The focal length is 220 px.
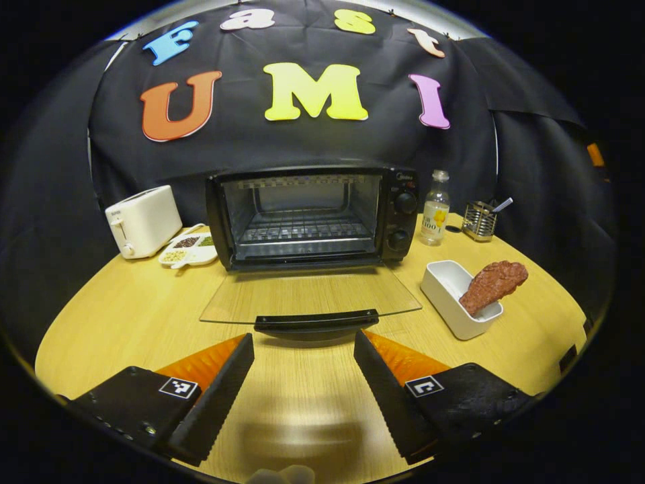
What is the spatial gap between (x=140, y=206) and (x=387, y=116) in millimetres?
750

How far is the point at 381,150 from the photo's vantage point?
609 millimetres

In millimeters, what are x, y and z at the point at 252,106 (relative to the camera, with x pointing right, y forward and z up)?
(-195, 493, 460)

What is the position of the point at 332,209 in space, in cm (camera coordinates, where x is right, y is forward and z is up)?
(2.5, 50.3, 8.8)

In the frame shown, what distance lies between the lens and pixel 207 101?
0.449 meters

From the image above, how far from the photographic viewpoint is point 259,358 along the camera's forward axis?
19.3 cm

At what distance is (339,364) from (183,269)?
342 mm

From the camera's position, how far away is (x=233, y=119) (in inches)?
19.58

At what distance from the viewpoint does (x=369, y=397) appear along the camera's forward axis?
0.149 meters

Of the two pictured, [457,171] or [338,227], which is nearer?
[338,227]

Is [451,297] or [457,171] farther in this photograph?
[457,171]

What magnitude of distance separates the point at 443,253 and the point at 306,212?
322 millimetres

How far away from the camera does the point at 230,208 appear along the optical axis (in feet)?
1.050

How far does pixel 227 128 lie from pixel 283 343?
0.632m

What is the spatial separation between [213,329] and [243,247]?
17.1cm

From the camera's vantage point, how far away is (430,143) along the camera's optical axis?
0.615 m

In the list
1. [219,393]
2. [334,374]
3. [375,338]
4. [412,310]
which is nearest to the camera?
[219,393]

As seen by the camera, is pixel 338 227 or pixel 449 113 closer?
pixel 338 227

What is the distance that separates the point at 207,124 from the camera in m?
0.484

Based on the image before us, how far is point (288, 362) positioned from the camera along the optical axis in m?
0.191

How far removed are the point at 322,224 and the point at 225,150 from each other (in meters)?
0.401

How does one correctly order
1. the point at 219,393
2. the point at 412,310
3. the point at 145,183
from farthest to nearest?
the point at 145,183 → the point at 412,310 → the point at 219,393

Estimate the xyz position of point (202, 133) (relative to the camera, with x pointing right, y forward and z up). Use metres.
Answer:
(-0.350, 0.492, 0.374)
